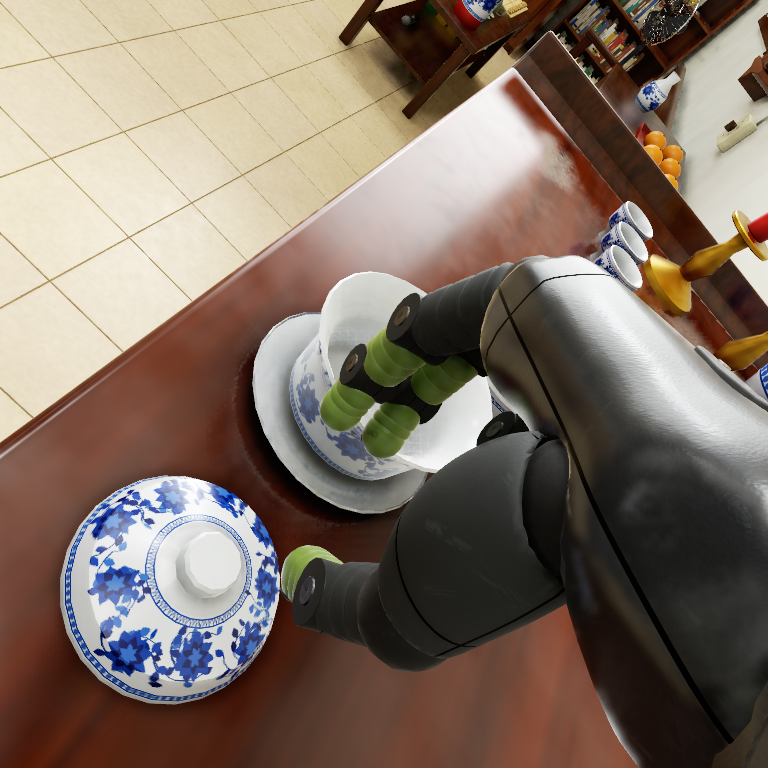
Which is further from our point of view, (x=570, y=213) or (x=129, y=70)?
(x=129, y=70)

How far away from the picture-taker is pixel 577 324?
110mm

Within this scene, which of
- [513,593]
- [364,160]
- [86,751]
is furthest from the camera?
[364,160]

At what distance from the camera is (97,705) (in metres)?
0.208

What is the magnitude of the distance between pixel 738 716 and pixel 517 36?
5.468 meters

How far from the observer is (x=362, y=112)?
308.0 centimetres

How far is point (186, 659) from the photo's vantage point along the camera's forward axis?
0.217 m

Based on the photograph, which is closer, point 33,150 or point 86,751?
point 86,751

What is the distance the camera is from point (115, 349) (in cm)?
169.4

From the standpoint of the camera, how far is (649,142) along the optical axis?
6.766 ft

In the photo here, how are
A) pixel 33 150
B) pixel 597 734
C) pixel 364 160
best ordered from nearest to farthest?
pixel 597 734, pixel 33 150, pixel 364 160

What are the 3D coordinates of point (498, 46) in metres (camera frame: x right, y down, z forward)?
(0.715, -2.108, 3.986)

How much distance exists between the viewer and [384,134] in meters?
3.120

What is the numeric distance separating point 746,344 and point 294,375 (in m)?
0.521

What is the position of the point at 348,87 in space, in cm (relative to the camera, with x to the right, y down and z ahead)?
(-17.2, -144.1, 310.2)

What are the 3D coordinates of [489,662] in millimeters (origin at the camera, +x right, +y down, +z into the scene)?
(53, 141, 323)

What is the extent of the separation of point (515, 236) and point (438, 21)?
3.770 m

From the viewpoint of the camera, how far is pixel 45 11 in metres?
2.071

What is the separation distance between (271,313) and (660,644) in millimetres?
287

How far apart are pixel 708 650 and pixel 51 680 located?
0.206 m

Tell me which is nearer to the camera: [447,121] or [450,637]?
[450,637]

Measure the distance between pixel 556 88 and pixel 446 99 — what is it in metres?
3.275

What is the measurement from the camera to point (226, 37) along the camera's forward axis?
2.643 metres
